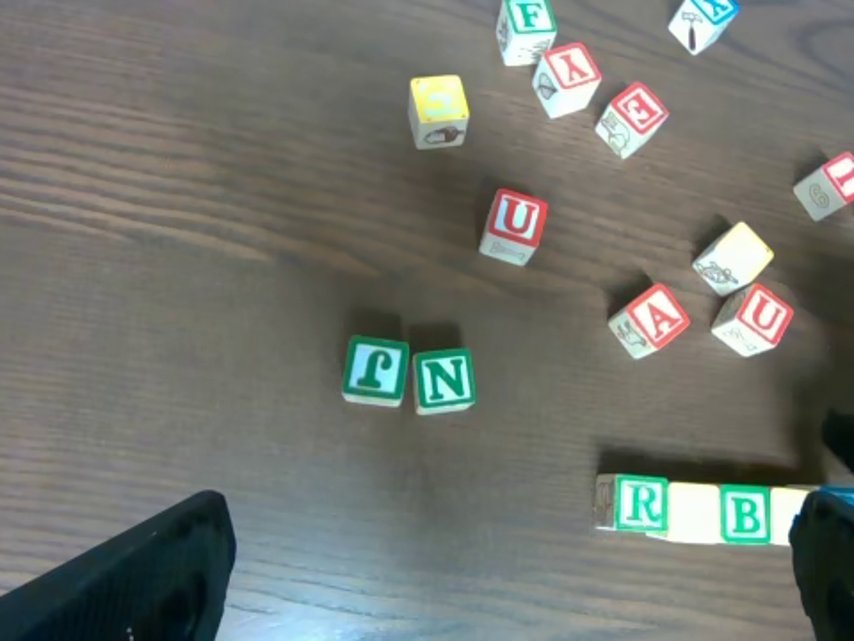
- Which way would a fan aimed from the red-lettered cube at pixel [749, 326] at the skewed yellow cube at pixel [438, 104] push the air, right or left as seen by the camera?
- Left
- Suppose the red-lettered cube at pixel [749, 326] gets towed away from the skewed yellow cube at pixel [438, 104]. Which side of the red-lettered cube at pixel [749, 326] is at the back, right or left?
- Left
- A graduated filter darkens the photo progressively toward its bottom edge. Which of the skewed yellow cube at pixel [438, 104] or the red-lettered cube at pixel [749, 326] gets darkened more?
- The red-lettered cube
